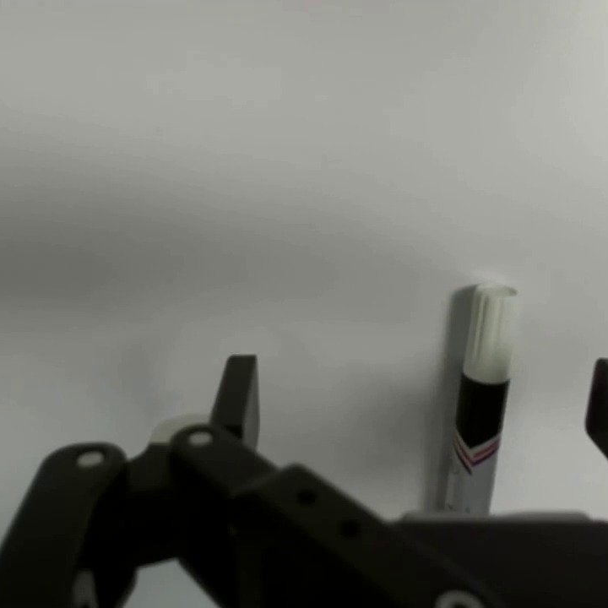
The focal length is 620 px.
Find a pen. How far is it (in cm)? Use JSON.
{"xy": [490, 340], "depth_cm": 18.9}
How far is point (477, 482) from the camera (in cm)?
20.5
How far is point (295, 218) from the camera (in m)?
0.189
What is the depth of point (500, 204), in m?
0.186
